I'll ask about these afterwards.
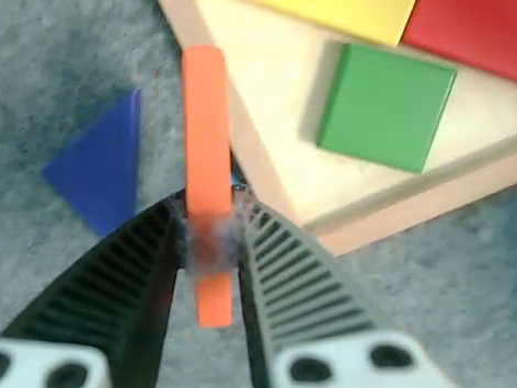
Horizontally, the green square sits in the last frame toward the right.
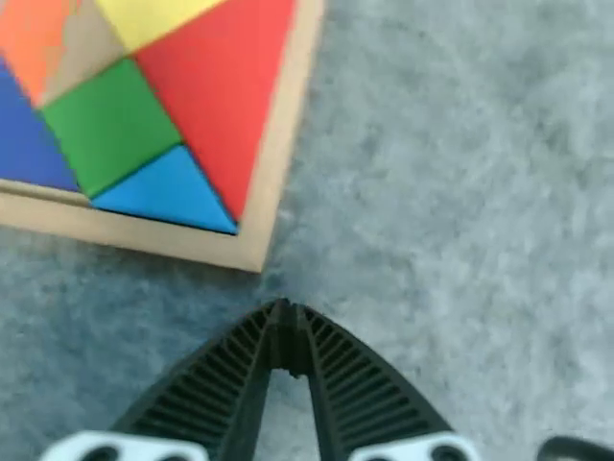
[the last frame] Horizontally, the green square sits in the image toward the left.
